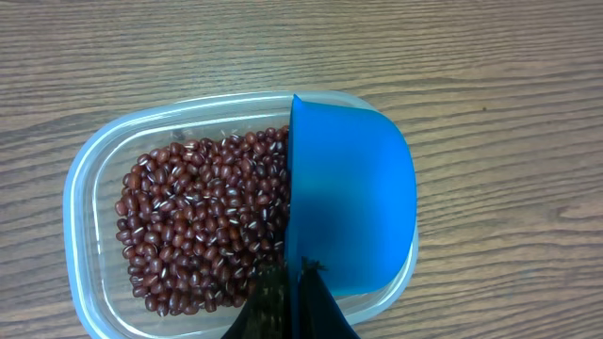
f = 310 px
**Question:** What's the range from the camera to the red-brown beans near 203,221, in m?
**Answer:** about 0.157 meters

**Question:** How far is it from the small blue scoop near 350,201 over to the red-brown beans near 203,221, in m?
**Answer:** about 0.079 meters

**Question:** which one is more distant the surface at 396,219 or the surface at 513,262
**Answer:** the surface at 513,262

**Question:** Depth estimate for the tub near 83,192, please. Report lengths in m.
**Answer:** about 0.133 meters

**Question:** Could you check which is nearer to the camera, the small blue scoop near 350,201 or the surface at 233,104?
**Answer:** the small blue scoop near 350,201

